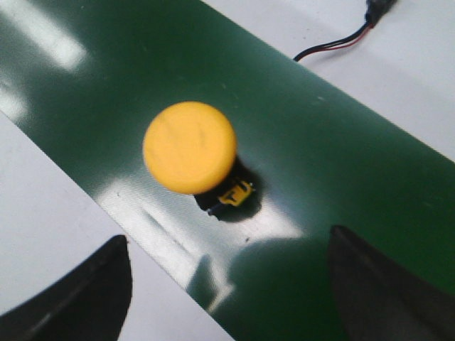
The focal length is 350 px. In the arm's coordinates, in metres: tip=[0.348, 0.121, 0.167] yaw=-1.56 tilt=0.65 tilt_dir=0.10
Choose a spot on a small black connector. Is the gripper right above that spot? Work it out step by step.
Small black connector: pixel (377, 13)
Going straight down, the gripper lands at: (244, 261)
Gap right in the image ~ 0.112 m
Gap up in the image ~ 0.191 m
Image right, in the arm's axes = (cos(yaw), sin(yaw)) = (cos(-1.56), sin(-1.56)) = (0.011, -1.000)
Image up, in the arm's axes = (-sin(yaw), cos(yaw)) = (1.000, 0.011)
Move = gap right * image right + gap up * image up = 0.112 * (0.011, -1.000) + 0.191 * (1.000, 0.011) = (0.192, -0.110) m
New position = tip + move = (0.348, 0.121) + (0.192, -0.110) = (0.540, 0.011) m
Length of the move = sqrt(0.192**2 + (-0.110)**2) = 0.221 m
Lined up (within 0.02 m)? 0.221 >= 0.02, so no
